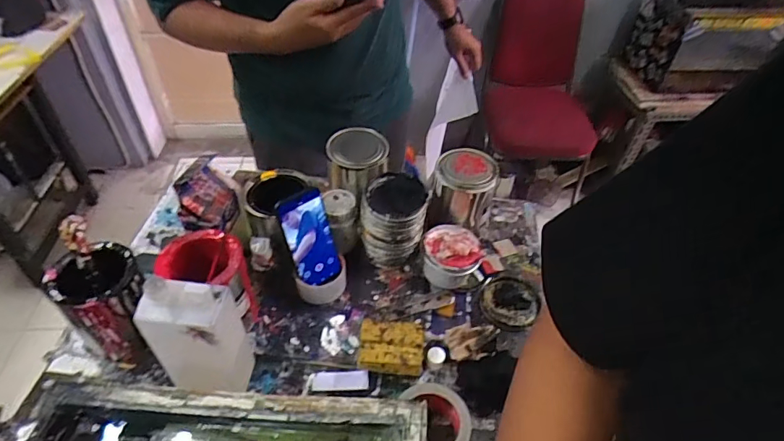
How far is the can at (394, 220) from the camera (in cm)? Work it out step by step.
Edges: (394, 172), (394, 266)
Actual size across the view ≈ 15.7 cm
Apparent size = 266 - 172 = 94 px
Focal length ≈ 470 px
Distance = focal length * actual size / apparent size = 470 * 15.7 / 94 = 78.5 cm
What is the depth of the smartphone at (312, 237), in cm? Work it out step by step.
Edges: (294, 194), (324, 283)
Actual size across the view ≈ 14.3 cm
Apparent size = sqrt((324 - 294)^2 + (283 - 194)^2) = 94 px
Distance = focal length * actual size / apparent size = 470 * 14.3 / 94 = 71.5 cm
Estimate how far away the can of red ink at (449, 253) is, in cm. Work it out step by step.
Edges: (451, 224), (451, 289)
Actual size across the view ≈ 11.2 cm
Apparent size = 289 - 224 = 65 px
Distance = focal length * actual size / apparent size = 470 * 11.2 / 65 = 81.0 cm
